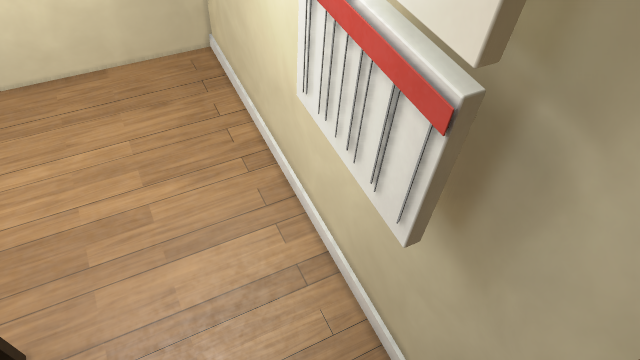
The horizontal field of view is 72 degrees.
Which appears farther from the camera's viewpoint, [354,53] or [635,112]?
[354,53]

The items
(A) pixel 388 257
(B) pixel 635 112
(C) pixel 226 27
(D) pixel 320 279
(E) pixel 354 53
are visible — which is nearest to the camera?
(B) pixel 635 112

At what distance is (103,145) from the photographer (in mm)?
2581

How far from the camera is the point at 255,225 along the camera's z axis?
2286 millimetres

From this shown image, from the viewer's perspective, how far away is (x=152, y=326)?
1918 mm

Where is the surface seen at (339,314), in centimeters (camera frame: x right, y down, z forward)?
(8.9, 61.5, 200.4)

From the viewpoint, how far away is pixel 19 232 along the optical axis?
7.141 ft

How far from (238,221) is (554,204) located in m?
1.696

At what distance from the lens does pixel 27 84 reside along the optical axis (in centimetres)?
287.3

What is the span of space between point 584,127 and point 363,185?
507 mm

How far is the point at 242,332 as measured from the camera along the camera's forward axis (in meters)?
1.925

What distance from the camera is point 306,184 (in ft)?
7.484

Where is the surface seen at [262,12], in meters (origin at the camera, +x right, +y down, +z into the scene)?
(-0.270, -0.787, 2.062)

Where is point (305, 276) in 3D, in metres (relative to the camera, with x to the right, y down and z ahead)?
(-0.070, 0.466, 2.116)

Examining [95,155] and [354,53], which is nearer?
[354,53]

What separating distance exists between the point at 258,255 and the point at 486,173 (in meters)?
1.407

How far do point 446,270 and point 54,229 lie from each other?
6.328ft

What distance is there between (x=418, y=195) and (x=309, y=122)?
1.134 meters

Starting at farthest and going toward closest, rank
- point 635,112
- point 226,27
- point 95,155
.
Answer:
point 226,27 > point 95,155 > point 635,112

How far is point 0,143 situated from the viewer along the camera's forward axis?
2543mm

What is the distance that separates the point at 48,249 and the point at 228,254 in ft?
2.840

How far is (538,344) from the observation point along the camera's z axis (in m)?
1.032

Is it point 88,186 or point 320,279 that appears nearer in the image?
point 320,279
